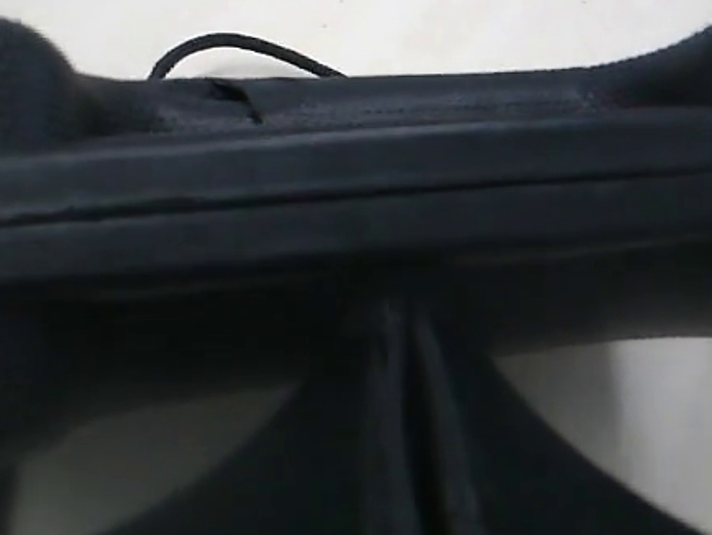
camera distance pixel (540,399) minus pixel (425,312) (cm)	19
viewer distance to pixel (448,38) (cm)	42
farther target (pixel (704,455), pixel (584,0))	pixel (584,0)
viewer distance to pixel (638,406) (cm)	30
